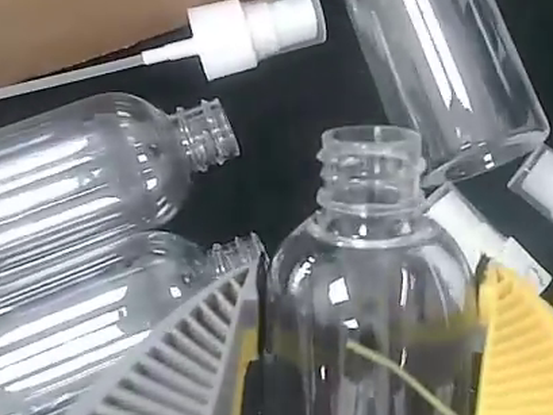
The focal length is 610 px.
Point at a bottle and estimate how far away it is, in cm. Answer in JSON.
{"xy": [99, 165], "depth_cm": 16.8}
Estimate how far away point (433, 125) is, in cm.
17.6
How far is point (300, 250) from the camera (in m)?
0.119
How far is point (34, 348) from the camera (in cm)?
16.9
